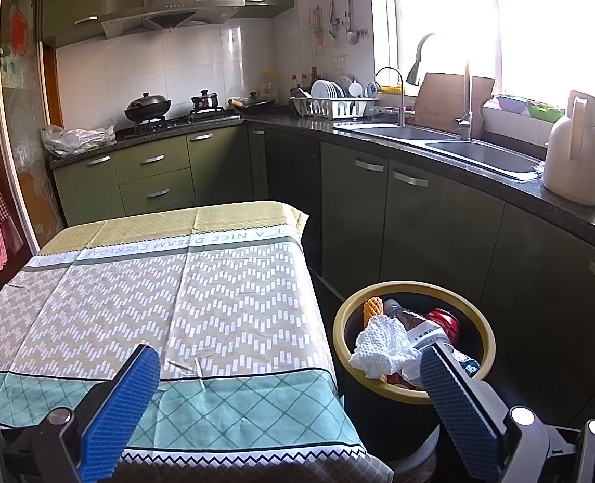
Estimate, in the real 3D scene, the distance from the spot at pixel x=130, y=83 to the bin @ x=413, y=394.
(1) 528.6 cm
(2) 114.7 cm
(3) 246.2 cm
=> 3
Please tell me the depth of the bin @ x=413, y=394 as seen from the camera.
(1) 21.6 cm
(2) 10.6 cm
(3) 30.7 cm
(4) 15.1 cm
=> 3
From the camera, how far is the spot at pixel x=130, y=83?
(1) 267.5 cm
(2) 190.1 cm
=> 2
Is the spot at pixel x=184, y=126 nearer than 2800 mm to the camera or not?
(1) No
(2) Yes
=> 2
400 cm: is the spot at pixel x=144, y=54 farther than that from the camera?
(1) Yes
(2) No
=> 2
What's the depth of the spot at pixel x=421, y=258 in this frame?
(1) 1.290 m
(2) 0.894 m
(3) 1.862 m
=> 2
